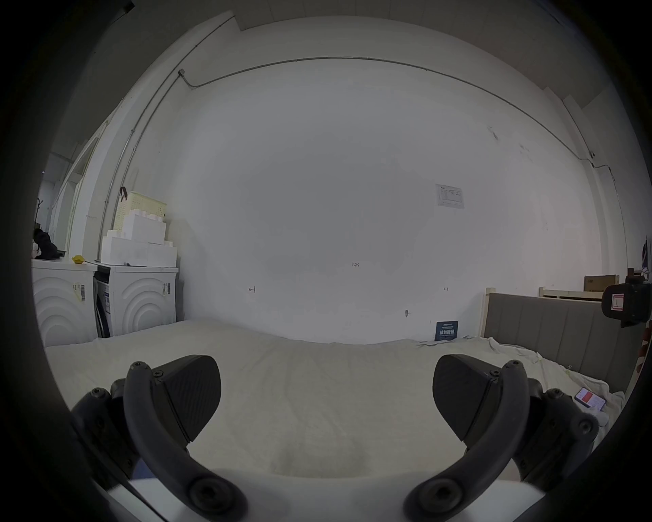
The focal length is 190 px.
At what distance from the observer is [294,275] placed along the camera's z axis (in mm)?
1163

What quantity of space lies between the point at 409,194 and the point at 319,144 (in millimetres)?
716

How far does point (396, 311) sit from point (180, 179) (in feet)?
6.691

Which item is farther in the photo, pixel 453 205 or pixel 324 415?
pixel 453 205

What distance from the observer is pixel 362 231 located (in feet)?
3.784

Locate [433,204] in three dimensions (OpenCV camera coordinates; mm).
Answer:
(718, -383, 1133)

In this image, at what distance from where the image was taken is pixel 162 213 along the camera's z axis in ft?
3.628

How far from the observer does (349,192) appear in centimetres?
117.5

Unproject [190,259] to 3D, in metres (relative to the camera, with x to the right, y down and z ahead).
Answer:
(-1.037, -0.017, 1.234)

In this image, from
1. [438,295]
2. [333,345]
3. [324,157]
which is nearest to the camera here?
[333,345]

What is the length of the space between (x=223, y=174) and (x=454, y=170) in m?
1.755

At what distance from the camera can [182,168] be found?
4.291ft

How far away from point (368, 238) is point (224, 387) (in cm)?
104.4

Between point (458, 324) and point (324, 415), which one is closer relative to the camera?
point (324, 415)

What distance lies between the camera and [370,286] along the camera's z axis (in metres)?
1.126

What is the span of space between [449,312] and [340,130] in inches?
58.64

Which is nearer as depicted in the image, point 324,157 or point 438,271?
point 438,271

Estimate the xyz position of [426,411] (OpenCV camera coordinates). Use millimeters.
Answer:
(289, 437, 398)

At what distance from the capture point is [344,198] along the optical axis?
3.853 ft

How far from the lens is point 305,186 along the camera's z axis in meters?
1.197

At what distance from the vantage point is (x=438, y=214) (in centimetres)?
112.6

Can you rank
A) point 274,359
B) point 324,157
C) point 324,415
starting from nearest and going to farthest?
point 324,415 < point 274,359 < point 324,157

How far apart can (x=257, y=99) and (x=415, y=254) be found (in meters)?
1.906
